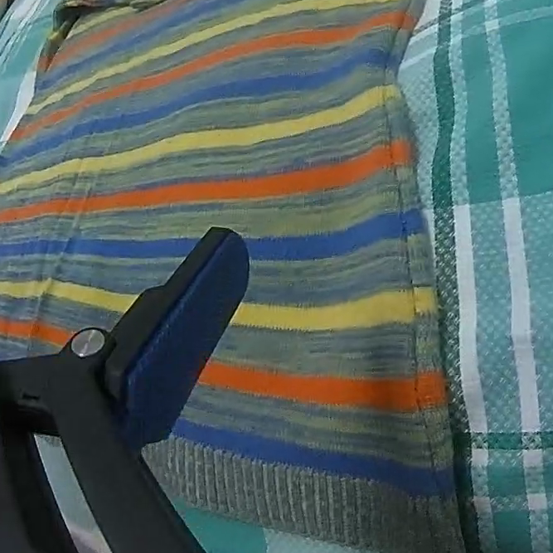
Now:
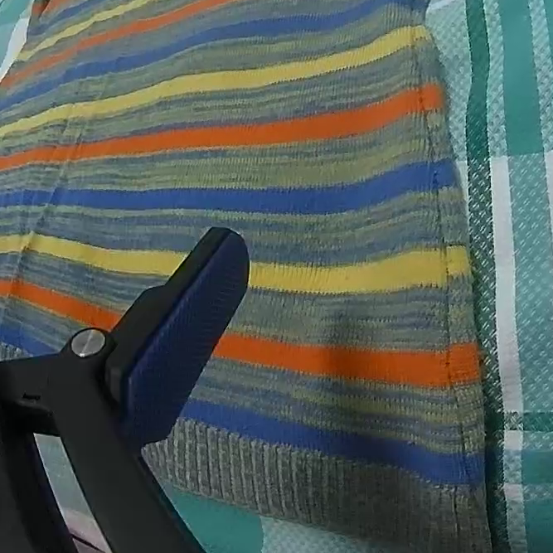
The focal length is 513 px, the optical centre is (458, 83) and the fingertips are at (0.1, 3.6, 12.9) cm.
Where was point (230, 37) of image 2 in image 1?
[224, 97]
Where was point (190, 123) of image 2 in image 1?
[189, 178]
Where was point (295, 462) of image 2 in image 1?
[290, 478]
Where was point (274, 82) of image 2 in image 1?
[264, 139]
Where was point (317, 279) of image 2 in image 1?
[305, 318]
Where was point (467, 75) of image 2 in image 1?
[434, 129]
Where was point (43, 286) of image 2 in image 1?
[62, 327]
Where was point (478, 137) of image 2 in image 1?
[443, 187]
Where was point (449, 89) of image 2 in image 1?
[418, 143]
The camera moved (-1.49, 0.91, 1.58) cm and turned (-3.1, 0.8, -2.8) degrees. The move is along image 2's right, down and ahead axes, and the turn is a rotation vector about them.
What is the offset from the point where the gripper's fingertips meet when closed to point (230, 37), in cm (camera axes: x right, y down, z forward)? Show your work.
In image 1: (224, 97)
Lens distortion: too large to triangulate
Estimated depth ≈ 21.5 cm
Right of the camera ≈ -10.3 cm
Down from the camera ≈ -2.1 cm
From the fingertips = (right, down, depth) − fingertips = (-10.3, -2.1, 21.5) − (0.1, 3.6, 12.9) = (-10.4, -5.7, 8.6) cm
Is that point where the fingertips would close? no
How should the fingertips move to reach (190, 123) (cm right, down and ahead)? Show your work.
In image 1: (189, 178)
Lens distortion: too large to triangulate
Estimated depth ≈ 18.9 cm
Right of the camera ≈ -11.0 cm
Down from the camera ≈ 1.6 cm
From the fingertips = (right, down, depth) − fingertips = (-11.0, 1.6, 18.9) − (0.1, 3.6, 12.9) = (-11.1, -2.0, 6.0) cm
Is that point where the fingertips would close? no
